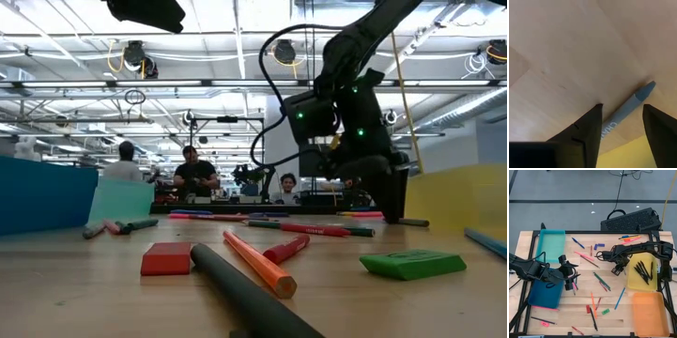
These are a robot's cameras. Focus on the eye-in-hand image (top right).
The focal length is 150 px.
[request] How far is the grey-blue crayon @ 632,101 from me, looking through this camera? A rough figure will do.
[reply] roughly 10 centimeters
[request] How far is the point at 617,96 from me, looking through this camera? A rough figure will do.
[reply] roughly 10 centimeters
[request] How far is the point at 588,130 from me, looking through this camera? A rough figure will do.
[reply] roughly 7 centimeters
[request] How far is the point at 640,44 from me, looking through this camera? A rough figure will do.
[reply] roughly 8 centimeters
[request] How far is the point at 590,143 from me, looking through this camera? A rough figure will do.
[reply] roughly 7 centimeters
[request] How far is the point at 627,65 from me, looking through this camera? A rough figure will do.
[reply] roughly 8 centimeters
